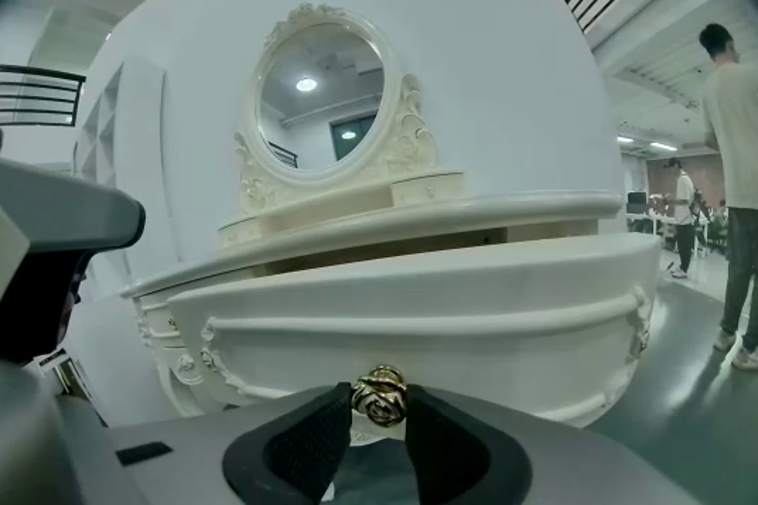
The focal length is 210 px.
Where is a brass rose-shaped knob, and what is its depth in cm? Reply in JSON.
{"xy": [381, 395], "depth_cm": 9.7}
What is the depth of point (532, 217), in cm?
17.2
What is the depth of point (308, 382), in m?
0.123
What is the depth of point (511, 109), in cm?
46.8
